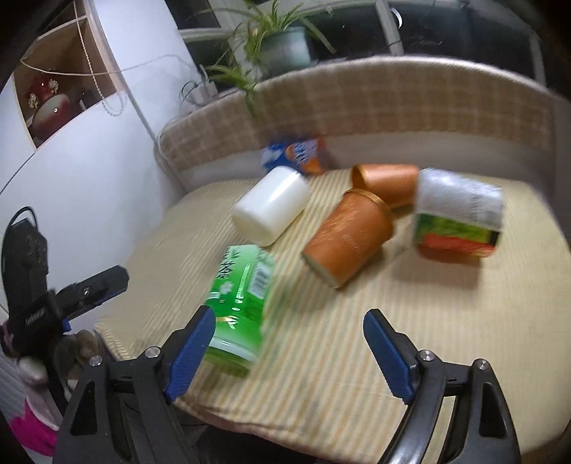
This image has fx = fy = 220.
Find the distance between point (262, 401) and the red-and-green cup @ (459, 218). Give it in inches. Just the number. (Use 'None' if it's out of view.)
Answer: 9.8
